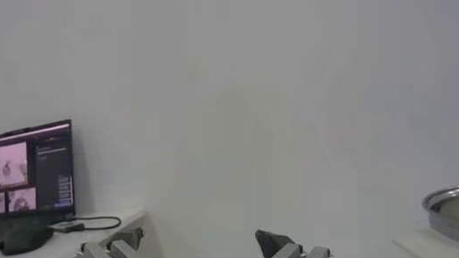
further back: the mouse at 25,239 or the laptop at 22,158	The laptop.
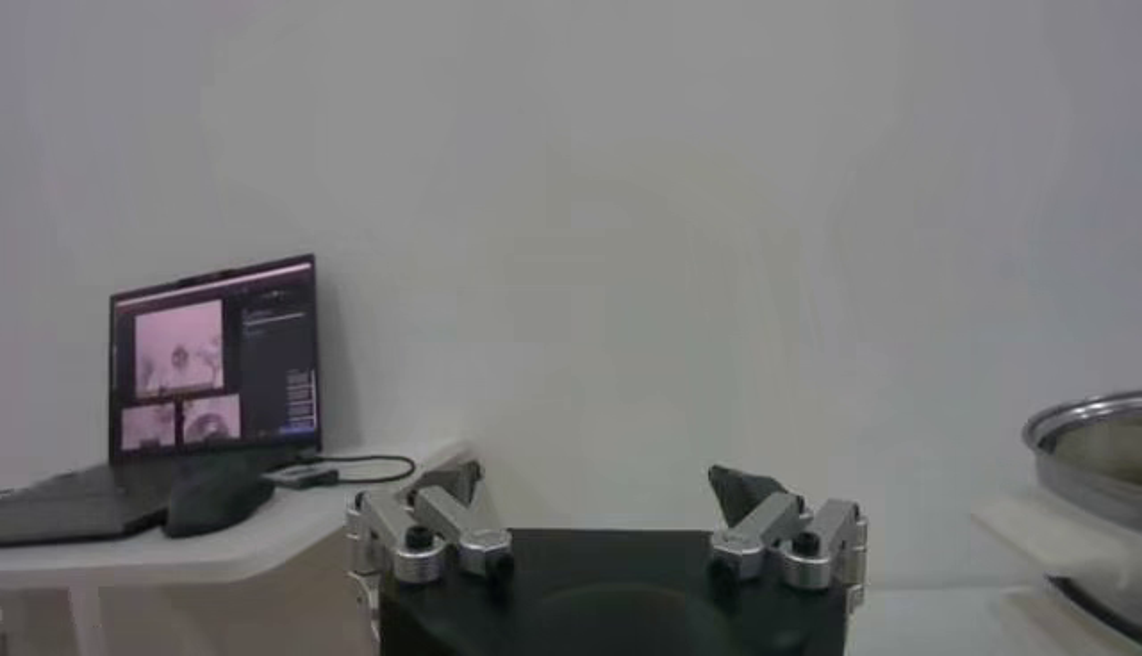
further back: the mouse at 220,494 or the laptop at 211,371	The laptop.
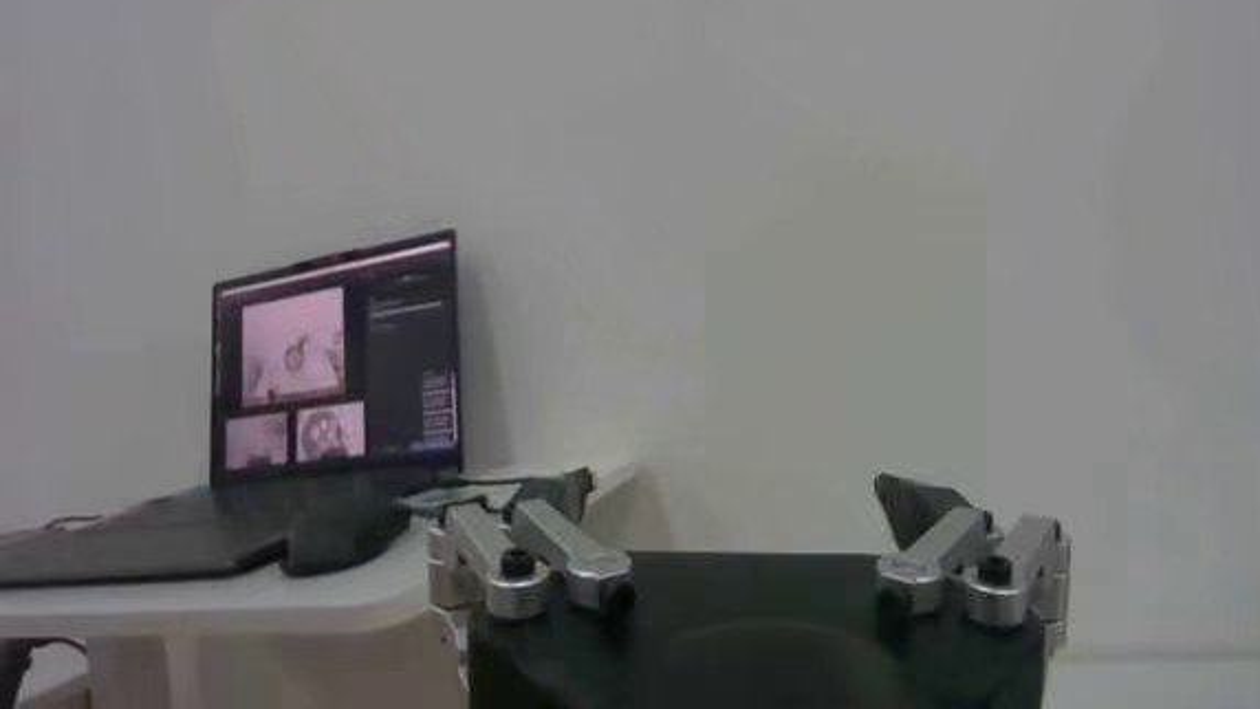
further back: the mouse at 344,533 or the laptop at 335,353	The laptop.
